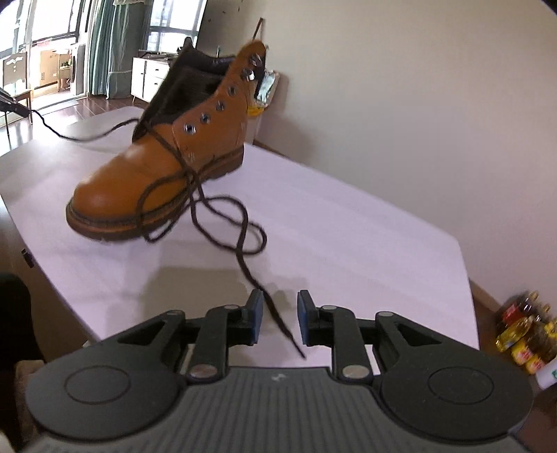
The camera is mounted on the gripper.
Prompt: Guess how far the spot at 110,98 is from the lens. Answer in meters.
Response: approximately 2.49 meters

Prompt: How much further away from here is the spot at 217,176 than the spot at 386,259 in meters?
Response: approximately 0.05 meters

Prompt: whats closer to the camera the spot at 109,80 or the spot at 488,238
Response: the spot at 488,238

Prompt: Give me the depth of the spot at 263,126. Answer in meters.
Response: approximately 1.86 meters

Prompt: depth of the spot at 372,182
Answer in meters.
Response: approximately 1.53 meters

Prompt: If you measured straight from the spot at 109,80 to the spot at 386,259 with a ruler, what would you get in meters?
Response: approximately 3.56 meters

